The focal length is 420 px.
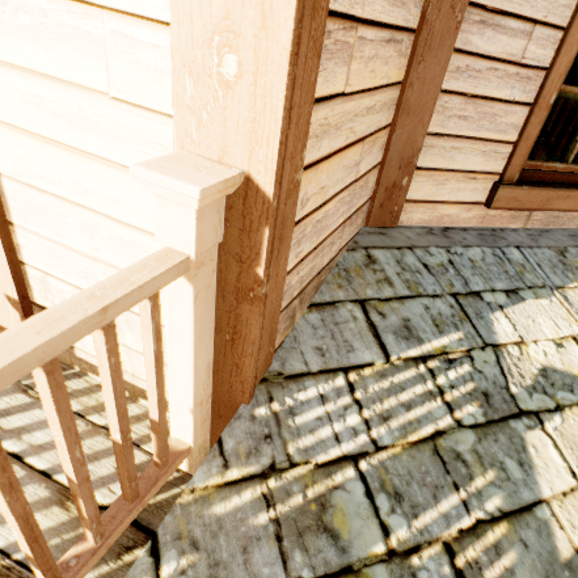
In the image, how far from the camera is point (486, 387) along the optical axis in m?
1.63

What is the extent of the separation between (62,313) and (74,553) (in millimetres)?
712

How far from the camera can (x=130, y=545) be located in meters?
1.22

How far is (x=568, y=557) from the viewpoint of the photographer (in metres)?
1.22

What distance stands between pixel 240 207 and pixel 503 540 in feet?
4.22

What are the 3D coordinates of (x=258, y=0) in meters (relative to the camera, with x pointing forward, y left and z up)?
(0.82, 0.05, 0.51)

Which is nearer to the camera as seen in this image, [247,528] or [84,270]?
[247,528]

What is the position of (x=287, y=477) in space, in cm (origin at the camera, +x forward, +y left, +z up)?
(122, 0, -57)

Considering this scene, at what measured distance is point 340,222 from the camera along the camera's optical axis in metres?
1.73

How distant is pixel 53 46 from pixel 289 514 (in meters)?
1.35

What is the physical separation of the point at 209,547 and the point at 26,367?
2.30ft

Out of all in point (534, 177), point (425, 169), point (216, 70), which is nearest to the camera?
point (216, 70)

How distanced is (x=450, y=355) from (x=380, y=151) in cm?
95

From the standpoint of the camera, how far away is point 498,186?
2252mm

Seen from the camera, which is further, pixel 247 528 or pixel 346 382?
pixel 346 382

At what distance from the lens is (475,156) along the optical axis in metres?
2.16

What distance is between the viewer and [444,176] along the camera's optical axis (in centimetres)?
216

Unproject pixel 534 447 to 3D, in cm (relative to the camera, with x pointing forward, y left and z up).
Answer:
(148, -93, -60)

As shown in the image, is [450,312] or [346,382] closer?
[346,382]

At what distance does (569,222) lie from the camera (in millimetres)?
2670

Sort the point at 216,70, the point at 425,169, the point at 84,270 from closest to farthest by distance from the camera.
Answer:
1. the point at 216,70
2. the point at 84,270
3. the point at 425,169

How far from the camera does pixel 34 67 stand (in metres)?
1.18

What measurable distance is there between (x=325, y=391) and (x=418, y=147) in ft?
4.03
